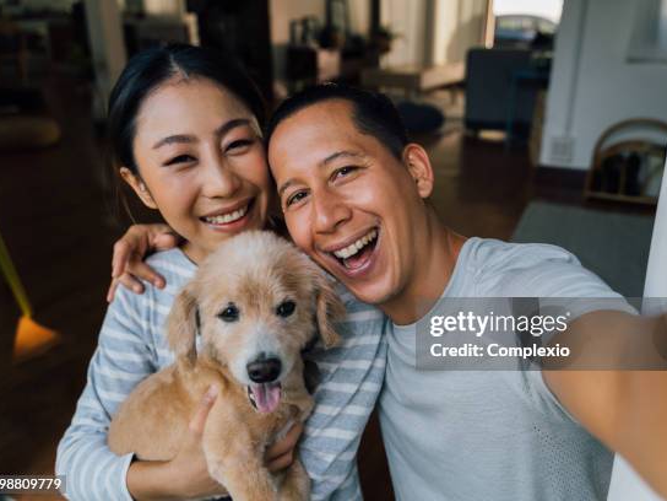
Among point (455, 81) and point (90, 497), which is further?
point (455, 81)

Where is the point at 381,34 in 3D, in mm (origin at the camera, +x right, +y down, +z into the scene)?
(1012, -4487, 11132)

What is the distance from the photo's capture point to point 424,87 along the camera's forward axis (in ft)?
26.0

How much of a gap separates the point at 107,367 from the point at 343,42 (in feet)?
34.6

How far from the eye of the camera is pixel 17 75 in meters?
9.13

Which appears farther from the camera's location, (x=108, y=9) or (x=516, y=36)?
(x=516, y=36)

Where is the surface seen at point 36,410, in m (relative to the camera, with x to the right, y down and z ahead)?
(-1.15, 0.62, 2.10)

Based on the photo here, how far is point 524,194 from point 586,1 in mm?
1542

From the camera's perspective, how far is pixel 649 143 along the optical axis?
4.13 meters

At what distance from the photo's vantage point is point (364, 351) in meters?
0.89

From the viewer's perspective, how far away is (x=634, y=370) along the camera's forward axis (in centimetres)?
43

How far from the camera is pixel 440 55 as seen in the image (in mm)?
12388

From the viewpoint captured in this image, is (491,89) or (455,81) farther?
(455,81)

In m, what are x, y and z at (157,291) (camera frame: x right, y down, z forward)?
(-0.31, 0.07, 0.95)

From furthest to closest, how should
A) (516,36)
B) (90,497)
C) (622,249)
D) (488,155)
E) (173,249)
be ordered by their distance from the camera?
(516,36)
(488,155)
(622,249)
(173,249)
(90,497)

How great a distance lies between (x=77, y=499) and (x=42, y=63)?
11836 millimetres

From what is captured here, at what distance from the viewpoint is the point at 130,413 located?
89cm

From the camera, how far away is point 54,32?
10.7 metres

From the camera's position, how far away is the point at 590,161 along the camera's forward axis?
452cm

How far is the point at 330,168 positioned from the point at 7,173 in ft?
17.6

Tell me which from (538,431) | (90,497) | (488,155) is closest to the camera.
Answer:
(538,431)

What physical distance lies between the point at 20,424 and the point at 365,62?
10198 mm

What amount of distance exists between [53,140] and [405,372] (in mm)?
6343
